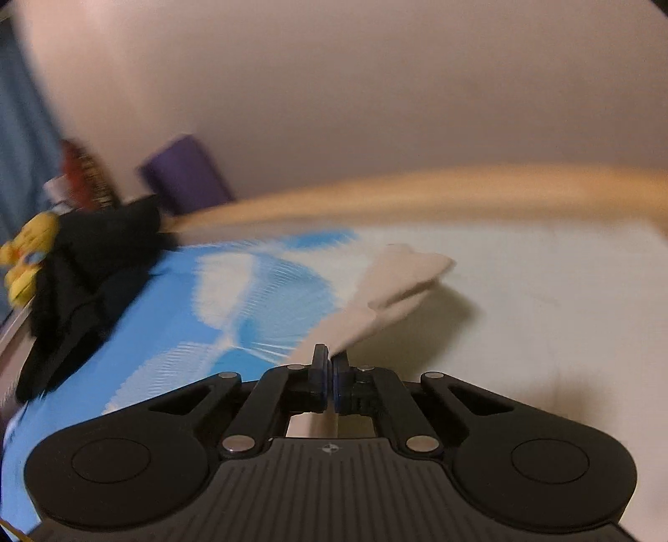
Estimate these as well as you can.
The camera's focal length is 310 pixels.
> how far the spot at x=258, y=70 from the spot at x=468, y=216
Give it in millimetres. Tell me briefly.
Estimated: 715 mm.
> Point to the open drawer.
I can't see the open drawer here.
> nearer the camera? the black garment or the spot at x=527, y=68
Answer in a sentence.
The closer one is the spot at x=527, y=68.
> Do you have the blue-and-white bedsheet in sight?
Yes.
